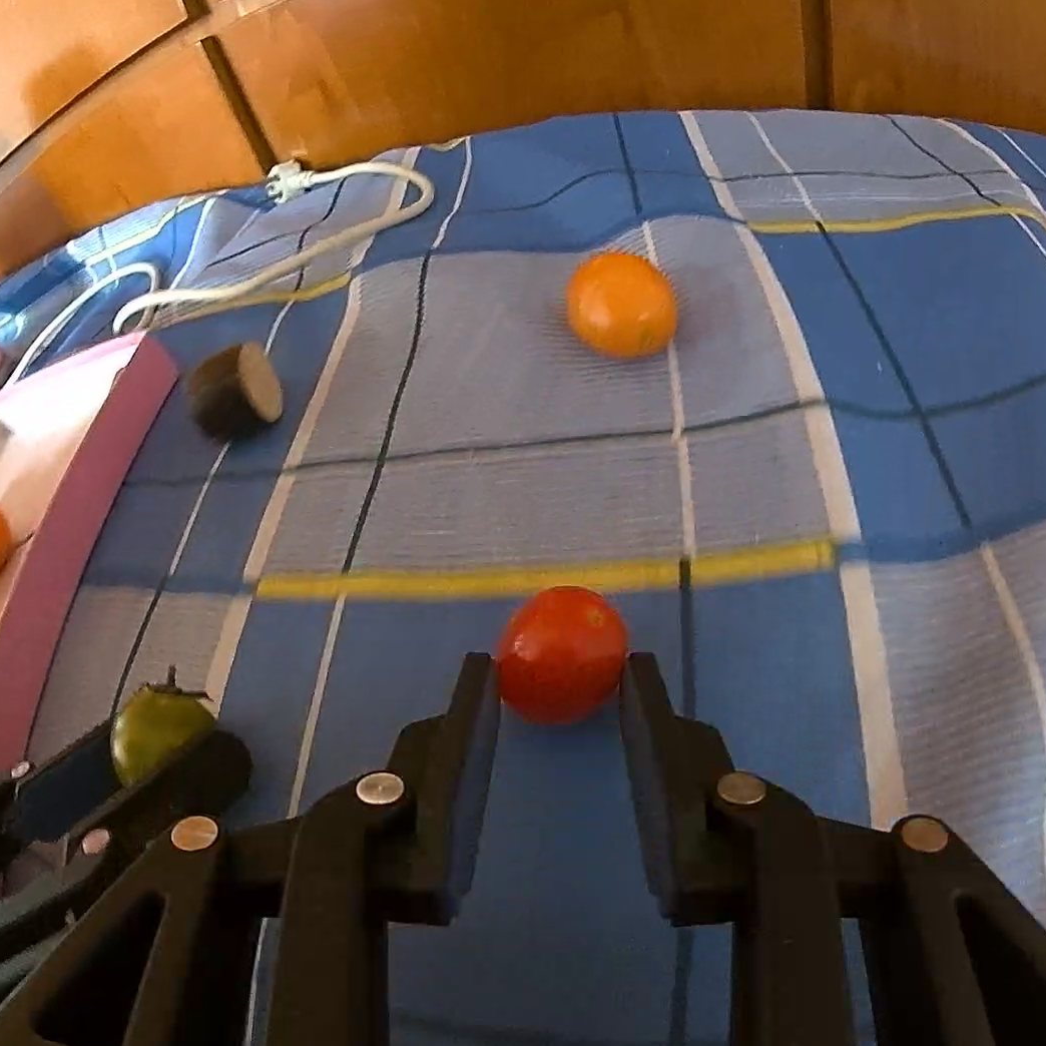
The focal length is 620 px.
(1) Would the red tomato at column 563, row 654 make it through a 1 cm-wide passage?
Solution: No
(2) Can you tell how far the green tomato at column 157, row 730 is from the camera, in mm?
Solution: ~119 mm
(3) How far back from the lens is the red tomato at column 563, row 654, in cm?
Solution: ~11.3 cm
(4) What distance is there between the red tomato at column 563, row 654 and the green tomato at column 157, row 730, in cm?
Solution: ~10.1 cm
